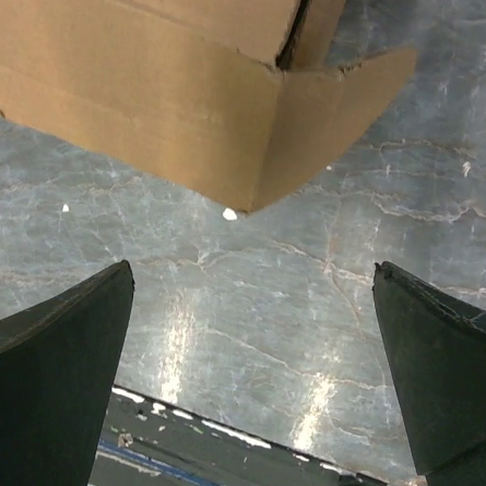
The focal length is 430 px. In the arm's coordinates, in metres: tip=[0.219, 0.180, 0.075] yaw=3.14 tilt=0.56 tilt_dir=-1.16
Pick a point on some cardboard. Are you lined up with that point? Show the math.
Cardboard: pixel (54, 48)
Going straight down, the gripper lands at: (285, 210)
Gap right in the picture: about -0.054 m
Gap up in the picture: about 0.074 m
Picture right, in the arm's axes = (cos(yaw), sin(yaw)) = (cos(3.14), sin(3.14)) = (-1.000, 0.002)
Picture up, in the arm's axes = (-sin(yaw), cos(yaw)) = (-0.002, -1.000)
Move = gap right * picture right + gap up * picture up = -0.054 * (-1.000, 0.002) + 0.074 * (-0.002, -1.000) = (0.054, -0.074) m
New position = tip + move = (0.219, 0.180) + (0.054, -0.074) = (0.273, 0.106) m
Length of the move = sqrt(0.054^2 + (-0.074)^2) = 0.092 m
Lined up (within 0.02 m)? 0.092 >= 0.02, so no
